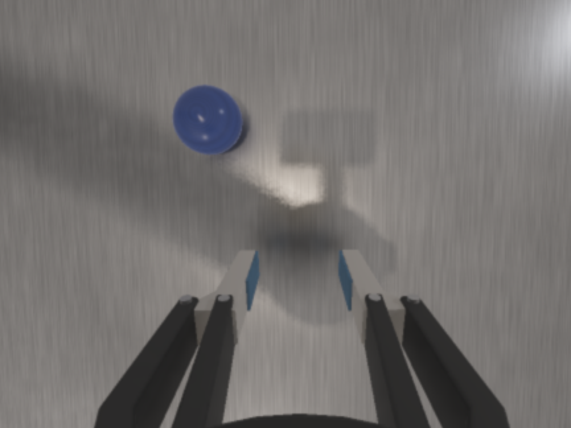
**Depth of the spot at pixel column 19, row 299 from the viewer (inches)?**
8.3 inches, roughly.

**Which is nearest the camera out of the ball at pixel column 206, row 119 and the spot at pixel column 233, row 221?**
The ball at pixel column 206, row 119 is nearer.

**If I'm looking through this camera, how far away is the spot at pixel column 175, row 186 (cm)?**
Roughly 19.7 centimetres from the viewpoint.

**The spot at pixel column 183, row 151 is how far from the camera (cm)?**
The depth is 19.4 centimetres.

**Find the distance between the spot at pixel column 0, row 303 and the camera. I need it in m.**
Its depth is about 0.211 metres.

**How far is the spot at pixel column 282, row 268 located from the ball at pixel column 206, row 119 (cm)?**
Approximately 10.6 centimetres.

